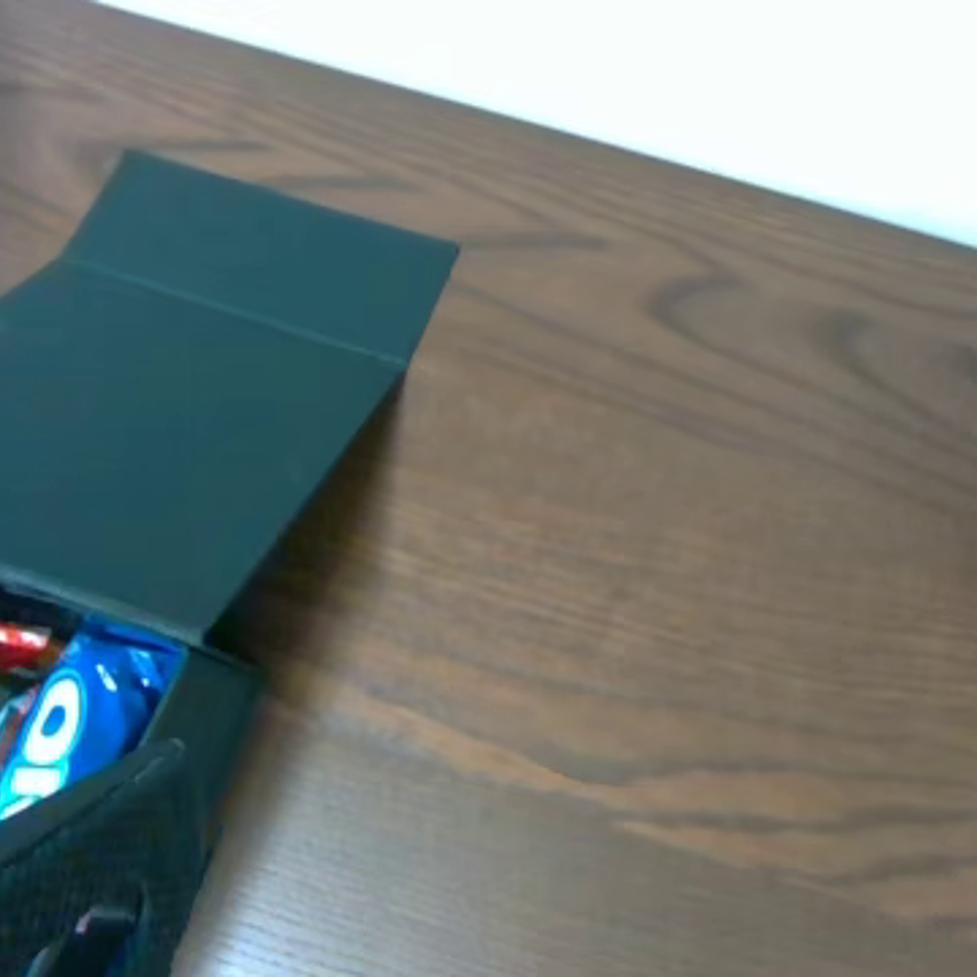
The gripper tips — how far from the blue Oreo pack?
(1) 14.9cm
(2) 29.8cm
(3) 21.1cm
(2) 29.8cm

